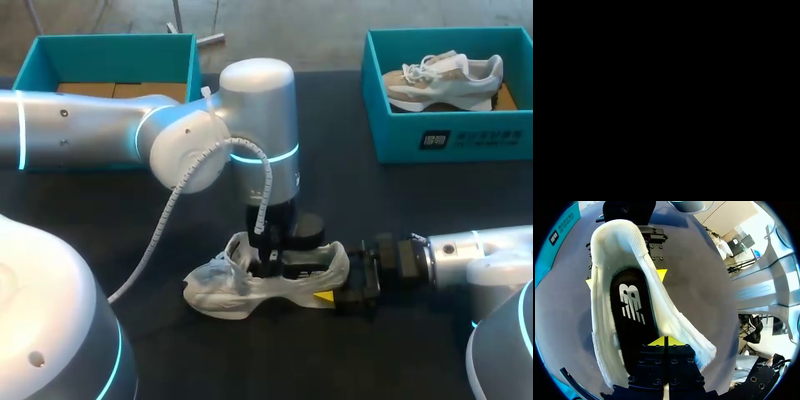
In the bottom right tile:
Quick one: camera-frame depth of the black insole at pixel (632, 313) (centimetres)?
11.2 centimetres

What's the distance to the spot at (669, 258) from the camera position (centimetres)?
18.3 centimetres

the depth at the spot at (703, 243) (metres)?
0.243 metres

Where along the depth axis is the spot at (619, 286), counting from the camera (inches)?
4.2 inches

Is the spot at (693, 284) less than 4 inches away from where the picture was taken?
No

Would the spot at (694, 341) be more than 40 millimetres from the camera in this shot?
Yes

